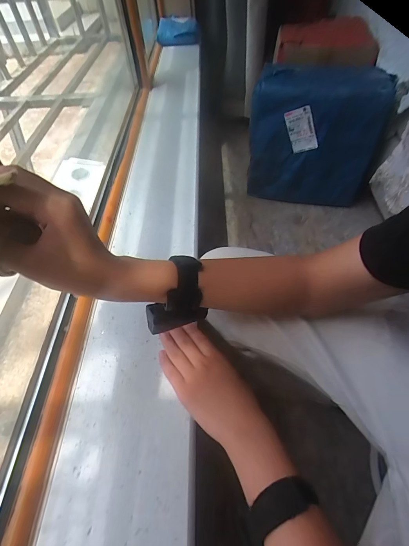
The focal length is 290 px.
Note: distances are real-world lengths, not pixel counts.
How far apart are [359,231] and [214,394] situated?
0.830 metres

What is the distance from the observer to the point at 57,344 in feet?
1.308

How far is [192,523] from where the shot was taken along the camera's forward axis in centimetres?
28.8

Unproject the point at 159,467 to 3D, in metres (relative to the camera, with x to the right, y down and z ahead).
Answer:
(-0.048, 0.208, 0.315)

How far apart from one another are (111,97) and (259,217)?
24.84 inches

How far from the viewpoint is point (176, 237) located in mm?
553

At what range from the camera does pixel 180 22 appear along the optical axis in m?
1.106

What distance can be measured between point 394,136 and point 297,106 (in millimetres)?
306

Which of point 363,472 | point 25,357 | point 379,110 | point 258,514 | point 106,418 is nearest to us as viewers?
point 258,514

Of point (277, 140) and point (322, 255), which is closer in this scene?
point (322, 255)

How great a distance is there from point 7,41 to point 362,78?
1.215m

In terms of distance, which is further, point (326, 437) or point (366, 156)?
point (366, 156)

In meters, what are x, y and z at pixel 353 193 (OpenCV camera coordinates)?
(0.517, -0.276, 1.019)

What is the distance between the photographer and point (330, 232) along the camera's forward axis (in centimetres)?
99.8

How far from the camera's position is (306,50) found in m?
0.935

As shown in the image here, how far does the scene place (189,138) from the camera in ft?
2.731

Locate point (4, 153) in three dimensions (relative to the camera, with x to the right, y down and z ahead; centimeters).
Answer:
(-133.5, -79.4, 196.7)

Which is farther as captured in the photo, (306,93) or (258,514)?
(306,93)

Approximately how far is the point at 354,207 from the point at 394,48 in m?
0.449

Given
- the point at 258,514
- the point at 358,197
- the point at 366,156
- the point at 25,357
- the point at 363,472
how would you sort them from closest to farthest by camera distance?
the point at 258,514 → the point at 25,357 → the point at 363,472 → the point at 366,156 → the point at 358,197

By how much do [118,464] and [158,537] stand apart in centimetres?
7.6

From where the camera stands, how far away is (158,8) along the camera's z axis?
1.276m

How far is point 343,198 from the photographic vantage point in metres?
1.035
